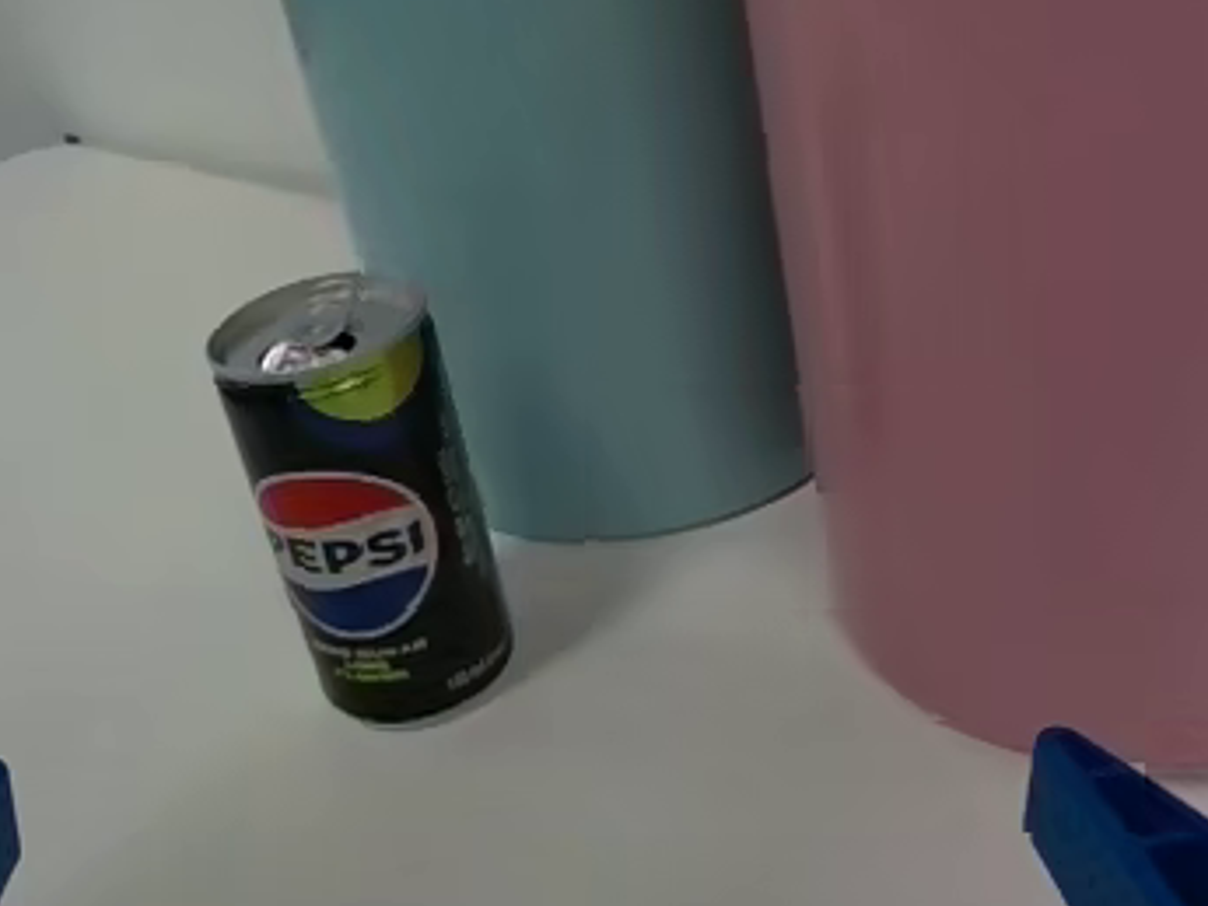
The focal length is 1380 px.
the can size along longest axis ... 11.2 centimeters.
object width the can ... 5.0 centimeters.
sensor-to-can distance ... 30.7 centimeters.
